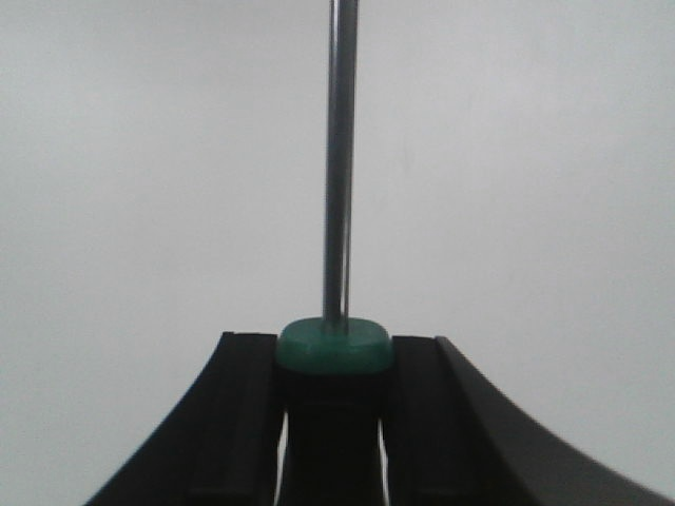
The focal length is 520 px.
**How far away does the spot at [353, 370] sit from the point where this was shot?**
About 101mm.

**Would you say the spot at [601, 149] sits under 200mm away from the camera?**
No.

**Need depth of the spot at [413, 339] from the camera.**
About 113mm.

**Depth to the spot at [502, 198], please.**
About 295mm.

